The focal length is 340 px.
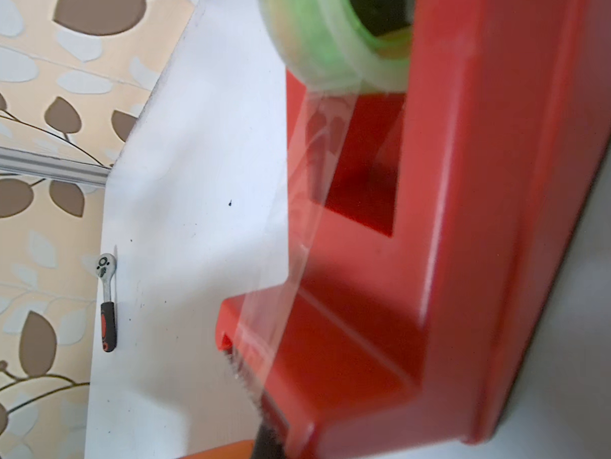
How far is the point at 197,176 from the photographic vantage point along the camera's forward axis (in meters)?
0.29

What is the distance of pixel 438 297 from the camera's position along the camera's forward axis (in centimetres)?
6.7

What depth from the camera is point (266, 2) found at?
2.57 inches

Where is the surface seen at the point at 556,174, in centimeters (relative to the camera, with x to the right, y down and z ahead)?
(5.0, -1.0, 7.1)

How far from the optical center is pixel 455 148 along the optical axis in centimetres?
5.7

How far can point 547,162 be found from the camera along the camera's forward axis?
0.07 meters

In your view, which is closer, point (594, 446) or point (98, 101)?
point (594, 446)

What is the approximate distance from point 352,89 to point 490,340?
0.201 feet

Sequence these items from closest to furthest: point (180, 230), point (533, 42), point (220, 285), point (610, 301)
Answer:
point (533, 42)
point (610, 301)
point (220, 285)
point (180, 230)

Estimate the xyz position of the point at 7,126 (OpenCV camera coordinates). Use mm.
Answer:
(-523, -168, 561)

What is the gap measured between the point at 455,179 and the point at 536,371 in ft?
0.21

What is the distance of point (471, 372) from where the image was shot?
8.1 cm

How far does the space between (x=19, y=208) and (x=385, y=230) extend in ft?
2.70

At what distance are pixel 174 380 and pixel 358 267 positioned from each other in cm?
27.0

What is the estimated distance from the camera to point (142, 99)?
1.742 feet

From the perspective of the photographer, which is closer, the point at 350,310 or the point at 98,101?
the point at 350,310

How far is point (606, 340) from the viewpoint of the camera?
8.4 centimetres

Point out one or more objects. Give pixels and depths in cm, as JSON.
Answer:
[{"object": "dispenser", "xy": [474, 239], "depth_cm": 6.6}]
